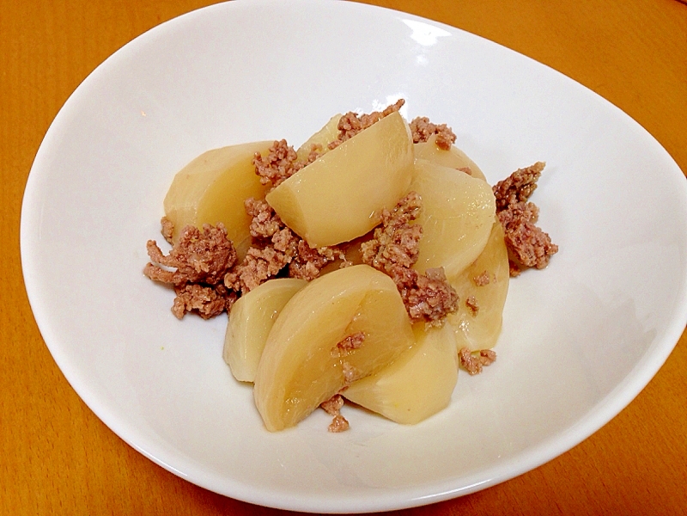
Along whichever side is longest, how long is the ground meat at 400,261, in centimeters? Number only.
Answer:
3.9
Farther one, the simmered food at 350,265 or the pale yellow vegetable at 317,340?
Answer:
simmered food
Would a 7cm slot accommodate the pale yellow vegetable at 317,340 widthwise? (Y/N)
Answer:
Y.
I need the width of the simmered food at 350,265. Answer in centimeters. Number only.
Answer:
12.8
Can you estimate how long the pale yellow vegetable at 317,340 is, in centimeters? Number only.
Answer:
5.3
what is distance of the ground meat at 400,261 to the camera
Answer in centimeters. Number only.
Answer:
24.2
